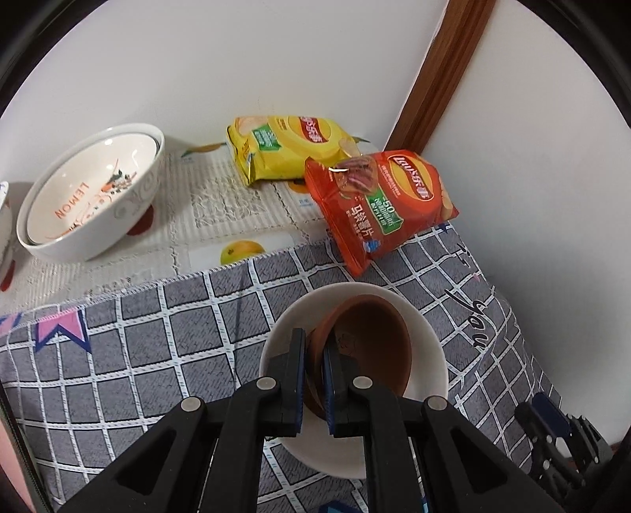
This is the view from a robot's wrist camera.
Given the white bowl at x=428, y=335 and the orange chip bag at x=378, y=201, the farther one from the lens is the orange chip bag.
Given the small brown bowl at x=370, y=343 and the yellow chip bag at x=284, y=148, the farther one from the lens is the yellow chip bag.
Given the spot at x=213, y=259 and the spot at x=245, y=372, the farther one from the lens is the spot at x=213, y=259.
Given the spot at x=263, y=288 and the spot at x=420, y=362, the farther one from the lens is the spot at x=263, y=288.
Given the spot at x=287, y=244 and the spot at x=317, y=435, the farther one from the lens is the spot at x=287, y=244.
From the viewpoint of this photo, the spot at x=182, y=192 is 24 cm away.
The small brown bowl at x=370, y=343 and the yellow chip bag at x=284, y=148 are 22 cm apart.
